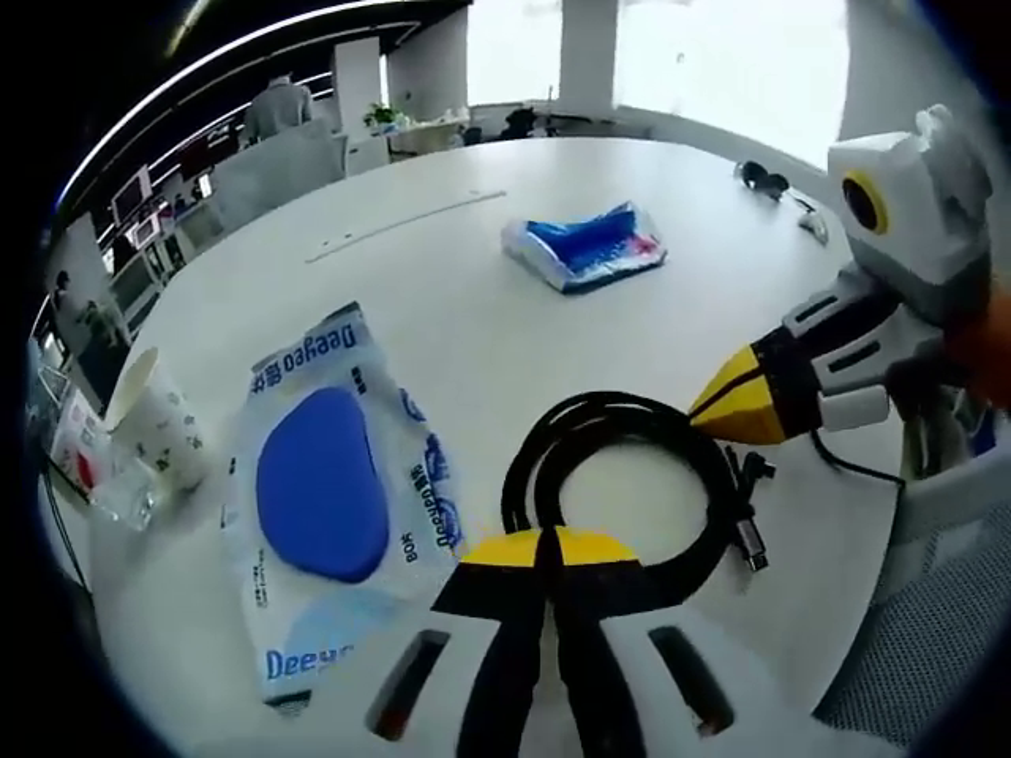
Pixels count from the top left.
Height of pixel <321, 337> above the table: 2.1 centimeters
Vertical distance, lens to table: 14.3 centimeters
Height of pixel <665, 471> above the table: 0.0 centimeters
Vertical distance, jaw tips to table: 1.6 centimeters
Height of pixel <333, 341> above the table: 1.8 centimeters
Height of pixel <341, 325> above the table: 2.3 centimeters
